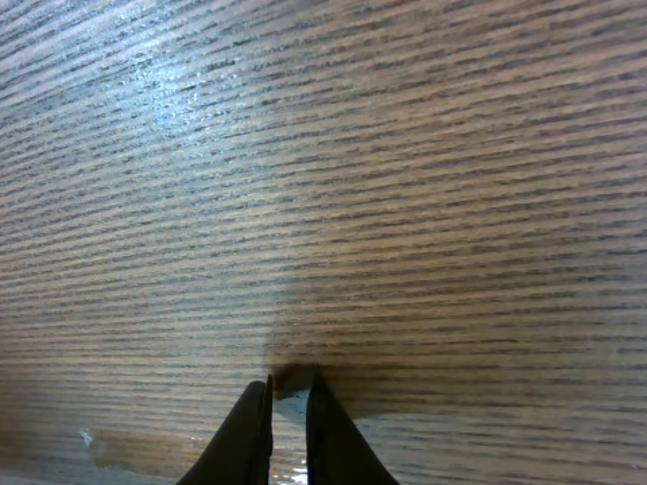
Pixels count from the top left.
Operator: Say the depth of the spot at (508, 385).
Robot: 3.3 in.
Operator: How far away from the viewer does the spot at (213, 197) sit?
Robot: 3.3 in.
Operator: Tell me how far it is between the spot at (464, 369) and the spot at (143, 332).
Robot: 2.9 in.
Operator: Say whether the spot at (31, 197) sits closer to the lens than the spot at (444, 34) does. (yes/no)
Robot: No.
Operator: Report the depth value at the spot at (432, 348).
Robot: 3.3 in.
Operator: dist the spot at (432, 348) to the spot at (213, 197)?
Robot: 2.0 in.
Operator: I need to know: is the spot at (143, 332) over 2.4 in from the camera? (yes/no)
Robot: Yes.
